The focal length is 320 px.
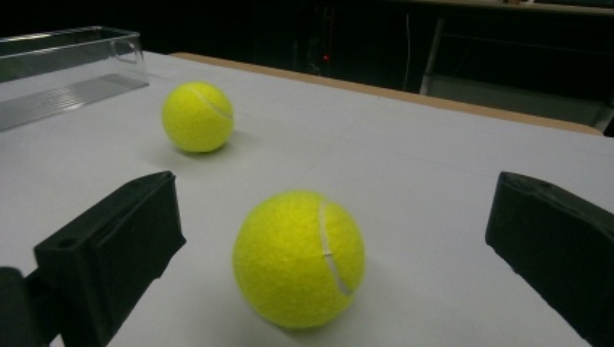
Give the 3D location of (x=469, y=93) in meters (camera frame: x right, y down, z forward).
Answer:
(0.798, -0.391, 1.529)

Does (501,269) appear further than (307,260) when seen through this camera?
Yes

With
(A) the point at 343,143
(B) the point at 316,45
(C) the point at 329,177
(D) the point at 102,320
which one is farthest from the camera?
(B) the point at 316,45

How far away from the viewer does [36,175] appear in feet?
0.884

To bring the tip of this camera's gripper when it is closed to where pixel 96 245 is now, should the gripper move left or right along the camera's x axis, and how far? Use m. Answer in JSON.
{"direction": "left", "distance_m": 0.048}

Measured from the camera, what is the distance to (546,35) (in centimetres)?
128.9

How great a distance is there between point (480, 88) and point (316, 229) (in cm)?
165.2

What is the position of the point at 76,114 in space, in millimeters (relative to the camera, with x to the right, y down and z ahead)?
(-279, -71, 378)

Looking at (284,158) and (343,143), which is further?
(343,143)

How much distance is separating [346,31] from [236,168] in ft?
5.510

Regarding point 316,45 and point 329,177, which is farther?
point 316,45

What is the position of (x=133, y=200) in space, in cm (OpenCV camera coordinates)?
(-4.0, 0.6, 7.3)

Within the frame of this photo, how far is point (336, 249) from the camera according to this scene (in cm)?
13.5

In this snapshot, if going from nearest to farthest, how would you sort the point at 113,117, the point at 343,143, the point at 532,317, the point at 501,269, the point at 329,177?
the point at 532,317, the point at 501,269, the point at 329,177, the point at 343,143, the point at 113,117

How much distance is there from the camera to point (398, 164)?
29.7 centimetres

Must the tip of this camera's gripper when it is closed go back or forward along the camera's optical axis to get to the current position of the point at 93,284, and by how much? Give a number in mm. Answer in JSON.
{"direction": "back", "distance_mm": 53}

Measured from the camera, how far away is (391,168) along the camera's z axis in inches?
11.45

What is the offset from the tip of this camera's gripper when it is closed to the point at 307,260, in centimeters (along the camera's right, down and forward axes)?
(-0.8, 3.0, 1.7)

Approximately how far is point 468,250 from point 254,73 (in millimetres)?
442

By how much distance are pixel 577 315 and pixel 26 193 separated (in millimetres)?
335

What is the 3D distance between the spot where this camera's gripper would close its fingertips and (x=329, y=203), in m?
0.039

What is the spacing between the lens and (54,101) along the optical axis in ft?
1.210

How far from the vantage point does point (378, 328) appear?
16.3 cm

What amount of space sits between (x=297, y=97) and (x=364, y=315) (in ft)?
1.075

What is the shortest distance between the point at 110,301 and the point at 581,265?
94 millimetres

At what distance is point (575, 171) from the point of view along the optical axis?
0.957ft

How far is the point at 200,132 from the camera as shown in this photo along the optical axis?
0.275 metres
